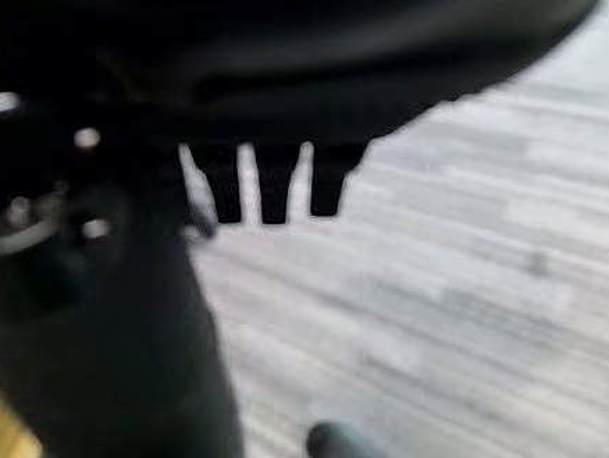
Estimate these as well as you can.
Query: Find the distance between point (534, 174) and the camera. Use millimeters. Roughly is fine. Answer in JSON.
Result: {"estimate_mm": 612}
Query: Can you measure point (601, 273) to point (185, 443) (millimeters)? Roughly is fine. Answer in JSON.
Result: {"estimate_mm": 592}
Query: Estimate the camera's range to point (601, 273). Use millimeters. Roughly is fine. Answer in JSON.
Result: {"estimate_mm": 540}
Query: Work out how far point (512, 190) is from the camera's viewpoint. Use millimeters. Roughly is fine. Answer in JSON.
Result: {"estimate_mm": 611}
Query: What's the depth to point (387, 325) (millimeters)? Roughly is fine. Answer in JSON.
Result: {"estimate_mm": 578}
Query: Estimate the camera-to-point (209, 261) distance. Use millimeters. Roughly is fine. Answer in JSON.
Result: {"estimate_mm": 694}
